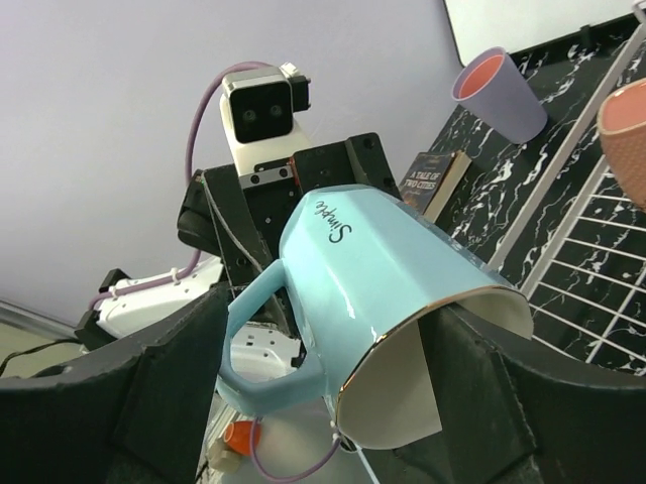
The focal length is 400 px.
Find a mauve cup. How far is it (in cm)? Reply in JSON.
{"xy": [492, 90], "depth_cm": 51.9}
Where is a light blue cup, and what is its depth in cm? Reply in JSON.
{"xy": [364, 266], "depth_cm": 14.9}
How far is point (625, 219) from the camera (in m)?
0.41
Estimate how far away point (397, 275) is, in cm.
14.1
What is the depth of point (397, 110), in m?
0.80
